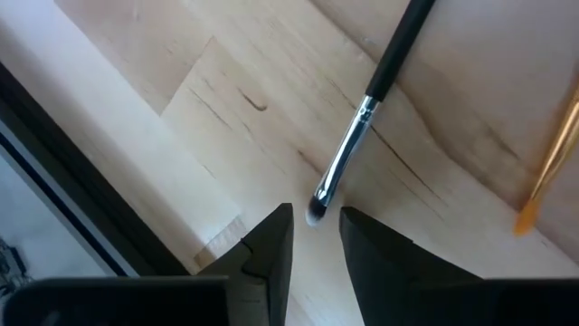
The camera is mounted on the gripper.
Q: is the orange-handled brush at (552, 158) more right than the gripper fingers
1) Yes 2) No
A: 1
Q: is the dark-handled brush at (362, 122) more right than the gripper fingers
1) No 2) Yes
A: 2
